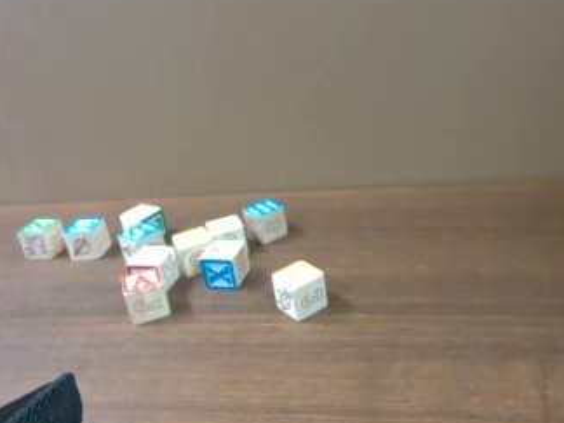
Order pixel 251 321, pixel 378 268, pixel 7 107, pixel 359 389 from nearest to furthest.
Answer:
pixel 359 389, pixel 251 321, pixel 378 268, pixel 7 107

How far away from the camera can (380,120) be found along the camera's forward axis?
23.66 inches

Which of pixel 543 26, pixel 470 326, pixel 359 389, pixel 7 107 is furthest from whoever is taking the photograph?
pixel 7 107

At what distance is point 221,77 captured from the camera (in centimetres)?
61.8

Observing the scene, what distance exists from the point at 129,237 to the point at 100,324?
96mm

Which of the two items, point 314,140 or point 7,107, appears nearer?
point 314,140

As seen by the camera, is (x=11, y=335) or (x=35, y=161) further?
(x=35, y=161)

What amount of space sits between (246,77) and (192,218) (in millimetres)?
162

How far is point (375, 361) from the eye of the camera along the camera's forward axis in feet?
1.224

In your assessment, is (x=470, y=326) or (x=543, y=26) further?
(x=543, y=26)

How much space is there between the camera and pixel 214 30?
23.50 inches

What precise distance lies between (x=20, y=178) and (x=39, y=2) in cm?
21.7

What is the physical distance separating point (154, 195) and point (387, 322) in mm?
383

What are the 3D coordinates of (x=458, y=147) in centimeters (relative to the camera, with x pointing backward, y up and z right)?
(-59.5, 7.0, 19.3)

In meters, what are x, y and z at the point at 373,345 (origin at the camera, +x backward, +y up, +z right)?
(-0.388, -0.093, 0.064)

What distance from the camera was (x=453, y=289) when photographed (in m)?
0.431

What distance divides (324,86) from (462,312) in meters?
0.296

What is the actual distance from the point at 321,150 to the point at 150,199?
213 mm

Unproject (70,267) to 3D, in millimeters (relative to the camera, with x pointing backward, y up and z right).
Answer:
(-566, -53, -198)

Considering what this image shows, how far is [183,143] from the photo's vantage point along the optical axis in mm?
662

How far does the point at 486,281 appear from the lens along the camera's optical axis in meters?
0.434

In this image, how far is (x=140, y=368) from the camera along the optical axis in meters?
0.410

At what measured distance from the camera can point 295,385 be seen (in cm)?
36.6
